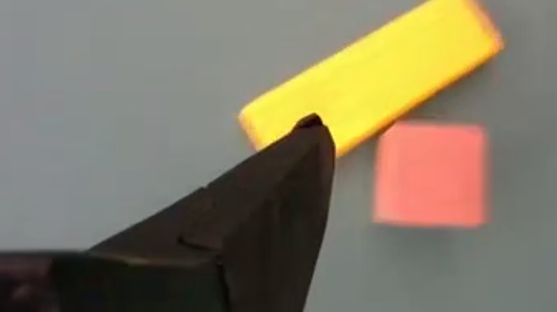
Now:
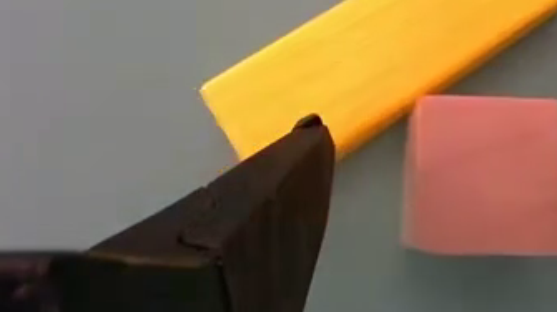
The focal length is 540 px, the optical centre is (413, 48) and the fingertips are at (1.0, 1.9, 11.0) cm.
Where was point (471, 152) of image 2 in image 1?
[426, 161]
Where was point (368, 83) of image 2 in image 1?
[358, 110]
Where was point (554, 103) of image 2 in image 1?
[479, 127]
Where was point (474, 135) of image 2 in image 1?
[429, 150]
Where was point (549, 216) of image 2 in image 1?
[473, 201]
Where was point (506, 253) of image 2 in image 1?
[444, 224]
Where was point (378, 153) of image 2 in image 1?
[358, 158]
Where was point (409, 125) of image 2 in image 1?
[380, 141]
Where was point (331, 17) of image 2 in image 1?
[334, 61]
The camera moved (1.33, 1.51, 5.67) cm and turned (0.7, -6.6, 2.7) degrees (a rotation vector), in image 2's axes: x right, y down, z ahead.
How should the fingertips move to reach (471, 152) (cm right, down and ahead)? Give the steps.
In image 1: (426, 161)
Lens distortion: small
Without the rotation = (426, 161) rotated by (-0.7, 6.6, -2.7) degrees = (494, 167)
Shift in x = 494 - 471 = 23 px
Pixels from centre = 494 - 413 = 81 px
Depth = (focal length * move right - pixels from centre * move ahead) / shift = (540 * 1.33 - 81 * 5.67) / 23 = (718.2 - 459.27) / 23 = 258.93 / 23 = 11.3 cm
Right of the camera = (x - centre x) * depth / focal length = (471 - 413) * 11.3 / 540 = 1.2 cm
Down from the camera = (y - centre y) * depth / focal length = (152 - 48) * 11.3 / 540 = 2.2 cm
Offset = (right, down, depth) - fingertips = (1.2, 2.2, 11.3) - (1.0, 1.9, 11.0) = (0.2, 0.3, 0.3) cm
Between the fingers? yes
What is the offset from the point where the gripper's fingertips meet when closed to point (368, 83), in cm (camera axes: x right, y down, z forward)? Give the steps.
In image 1: (358, 110)
Lens distortion: small
Without the rotation = (358, 110) rotated by (-0.7, 6.6, -2.7) degrees = (423, 117)
Shift in x = 423 - 368 = 55 px
Pixels from centre = 423 - 413 = 10 px
Depth = (focal length * move right - pixels from centre * move ahead) / shift = (540 * 1.33 - 10 * 5.67) / 55 = (718.2 - 56.7) / 55 = 661.5 / 55 = 12.0 cm
Right of the camera = (x - centre x) * depth / focal length = (368 - 413) * 12.0 / 540 = -1.0 cm
Down from the camera = (y - centre y) * depth / focal length = (83 - 48) * 12.0 / 540 = 0.8 cm
Offset = (right, down, depth) - fingertips = (-1.0, 0.8, 12.0) - (1.0, 1.9, 11.0) = (-2.0, -1.1, 1.0) cm
Between the fingers? maybe
